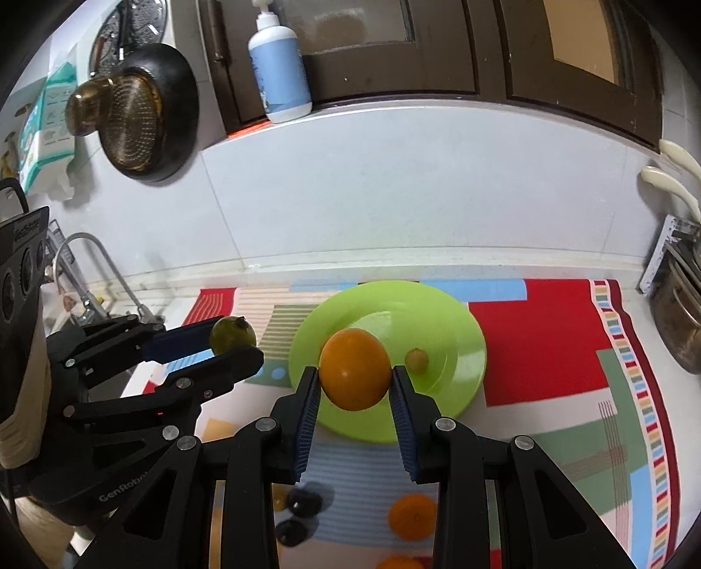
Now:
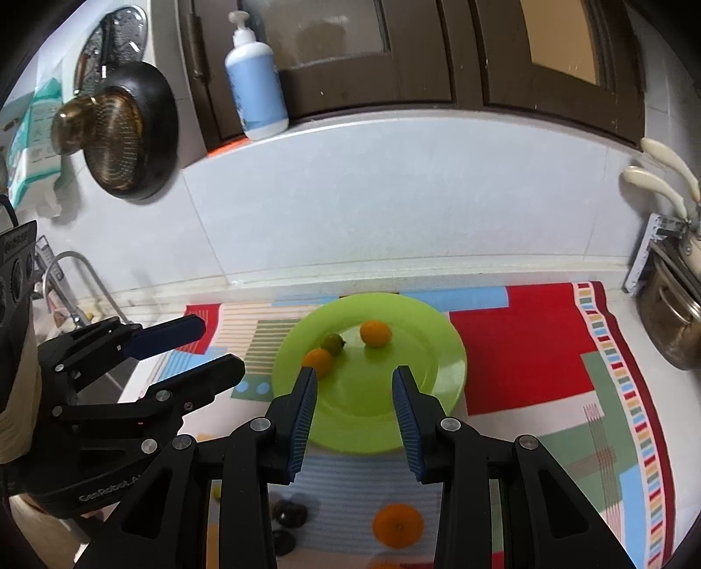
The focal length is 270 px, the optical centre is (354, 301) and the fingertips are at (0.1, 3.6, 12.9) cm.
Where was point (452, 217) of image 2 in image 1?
[474, 207]
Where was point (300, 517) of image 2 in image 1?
[314, 506]
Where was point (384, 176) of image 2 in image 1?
[408, 163]
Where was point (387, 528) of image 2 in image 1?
[404, 519]
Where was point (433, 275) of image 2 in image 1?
[454, 264]
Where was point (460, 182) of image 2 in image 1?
[483, 173]
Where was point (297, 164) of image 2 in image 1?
[320, 148]
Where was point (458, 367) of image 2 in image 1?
[478, 357]
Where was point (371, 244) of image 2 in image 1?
[393, 231]
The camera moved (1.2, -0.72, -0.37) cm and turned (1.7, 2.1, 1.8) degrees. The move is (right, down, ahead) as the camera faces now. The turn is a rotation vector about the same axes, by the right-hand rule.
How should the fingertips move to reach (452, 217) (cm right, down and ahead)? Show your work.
Match in image 1: (474, 207)
Lens distortion: too large to triangulate
Depth by eye ≈ 30.9 cm
Right of the camera ≈ 12.2 cm
Down from the camera ≈ -10.4 cm
Offset = (right, down, depth) − fingertips = (12.2, -10.4, 30.9) − (0.1, 3.6, 12.9) = (12.1, -14.0, 18.0) cm
Between the fingers? no
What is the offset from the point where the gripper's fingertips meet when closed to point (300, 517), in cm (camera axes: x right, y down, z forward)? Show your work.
Match in image 1: (314, 506)
Lens distortion: too large to triangulate
Depth by eye ≈ 17.0 cm
Right of the camera ≈ -4.5 cm
Down from the camera ≈ 18.2 cm
Offset = (right, down, depth) − fingertips = (-4.5, 18.2, 17.0) − (0.1, 3.6, 12.9) = (-4.6, 14.6, 4.1) cm
Between the fingers? no
